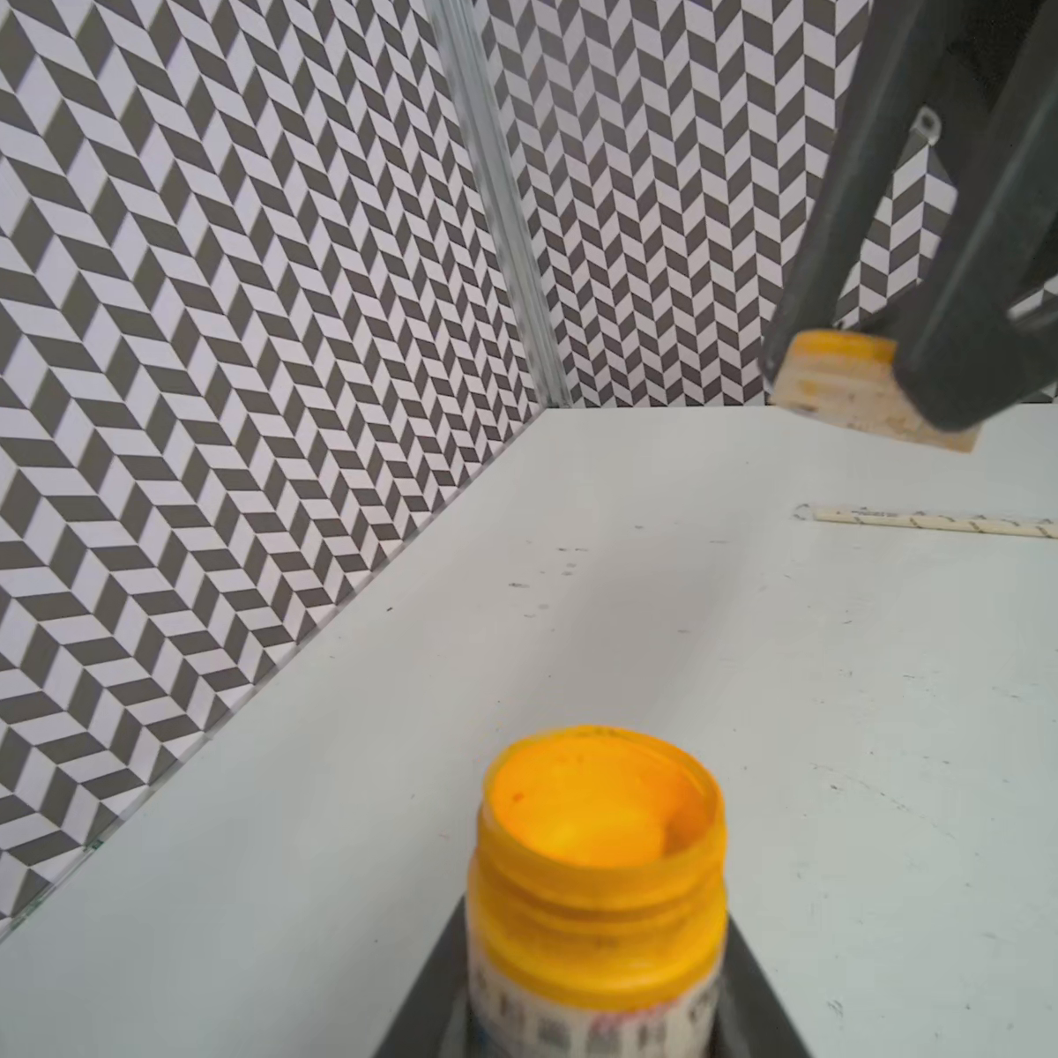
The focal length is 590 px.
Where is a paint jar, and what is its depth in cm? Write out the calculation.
Location: (587, 813)
Endpoints: (467, 892), (724, 892)
Apparent span = 724 - 467 = 257 px
Actual span ~ 3.2 cm
Distance from the camera = focal length * actual span / apparent span = 590 * 3.2 / 257 = 7.3 cm
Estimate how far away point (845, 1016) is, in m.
0.231
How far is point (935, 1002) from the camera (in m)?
0.226
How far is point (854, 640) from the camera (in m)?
0.361
